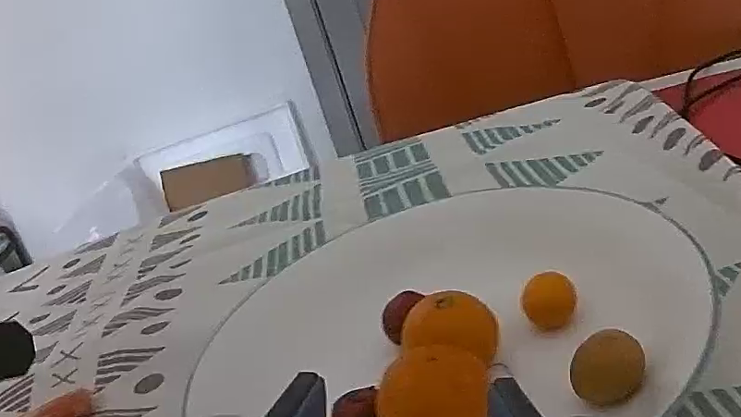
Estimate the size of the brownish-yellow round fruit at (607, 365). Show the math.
Real size ≈ 2.6 cm
Opposite edges: (607, 330), (607, 405)
Apparent size = 405 - 330 = 75 px
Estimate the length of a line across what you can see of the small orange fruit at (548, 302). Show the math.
Real size ≈ 2.4 cm
Opposite edges: (548, 272), (548, 331)
Apparent size = 331 - 272 = 59 px
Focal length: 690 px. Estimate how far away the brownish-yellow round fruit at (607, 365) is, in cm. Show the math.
Depth = focal length · real size / apparent size = 690 · 2.6 / 75 = 23.9 cm
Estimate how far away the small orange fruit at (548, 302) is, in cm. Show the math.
Depth = focal length · real size / apparent size = 690 · 2.4 / 59 = 28.1 cm
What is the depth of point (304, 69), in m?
1.72
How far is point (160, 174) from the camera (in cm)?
176.9
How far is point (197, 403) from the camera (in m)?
0.25
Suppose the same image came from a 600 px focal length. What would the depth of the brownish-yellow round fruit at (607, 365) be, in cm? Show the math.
Depth = focal length · real size / apparent size = 600 · 2.6 / 75 = 20.8 cm
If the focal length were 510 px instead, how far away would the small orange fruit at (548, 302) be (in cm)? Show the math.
Depth = focal length · real size / apparent size = 510 · 2.4 / 59 = 20.7 cm
